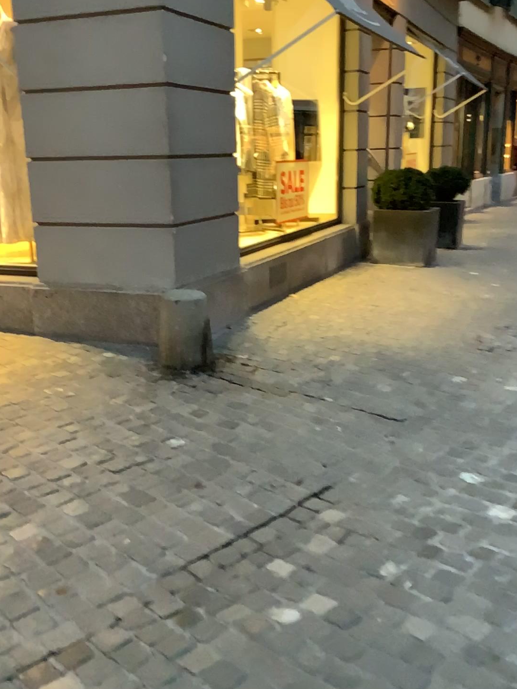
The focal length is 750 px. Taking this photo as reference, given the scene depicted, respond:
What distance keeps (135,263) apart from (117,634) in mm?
2989

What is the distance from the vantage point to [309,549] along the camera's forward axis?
2.51m

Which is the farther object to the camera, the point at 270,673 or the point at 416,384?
the point at 416,384

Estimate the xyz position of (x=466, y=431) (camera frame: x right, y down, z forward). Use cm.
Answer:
(96, 40, 349)

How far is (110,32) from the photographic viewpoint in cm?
440

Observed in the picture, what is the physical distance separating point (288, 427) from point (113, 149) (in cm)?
212

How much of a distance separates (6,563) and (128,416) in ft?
4.26

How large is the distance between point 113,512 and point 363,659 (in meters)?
1.16

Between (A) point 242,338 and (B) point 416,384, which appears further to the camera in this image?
(A) point 242,338

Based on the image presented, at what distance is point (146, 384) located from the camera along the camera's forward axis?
412 cm

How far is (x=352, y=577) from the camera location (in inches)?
91.3

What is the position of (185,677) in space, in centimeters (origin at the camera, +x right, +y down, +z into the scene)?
(-18, 83, 188)

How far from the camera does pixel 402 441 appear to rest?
339cm

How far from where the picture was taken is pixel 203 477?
3044 millimetres

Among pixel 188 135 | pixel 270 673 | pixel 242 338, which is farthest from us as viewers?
pixel 242 338

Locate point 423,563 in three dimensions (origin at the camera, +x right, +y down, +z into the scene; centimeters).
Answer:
(52, 69, 239)

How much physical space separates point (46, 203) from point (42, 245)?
11.3 inches

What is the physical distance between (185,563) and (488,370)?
2.54m

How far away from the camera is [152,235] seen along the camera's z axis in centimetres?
467

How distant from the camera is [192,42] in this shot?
14.9ft

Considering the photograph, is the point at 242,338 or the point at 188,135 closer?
the point at 188,135

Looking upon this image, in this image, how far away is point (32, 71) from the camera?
15.1ft

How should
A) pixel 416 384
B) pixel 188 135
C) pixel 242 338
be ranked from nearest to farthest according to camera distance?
1. pixel 416 384
2. pixel 188 135
3. pixel 242 338
